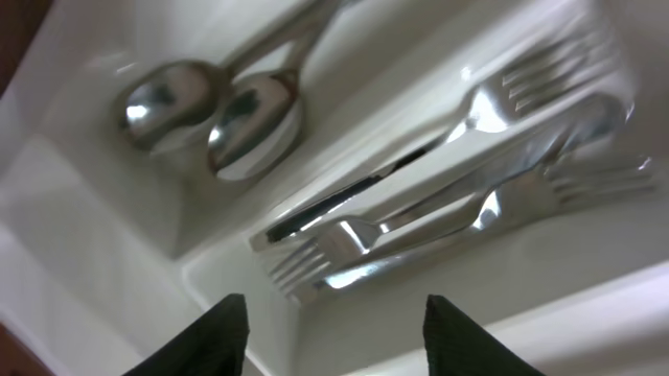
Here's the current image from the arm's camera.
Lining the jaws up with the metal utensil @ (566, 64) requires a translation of 9.8 cm right and 5.9 cm up.
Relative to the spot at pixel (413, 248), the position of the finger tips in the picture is lower.
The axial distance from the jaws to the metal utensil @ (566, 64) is 7.9 cm.
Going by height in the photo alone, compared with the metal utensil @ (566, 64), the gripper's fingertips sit lower.
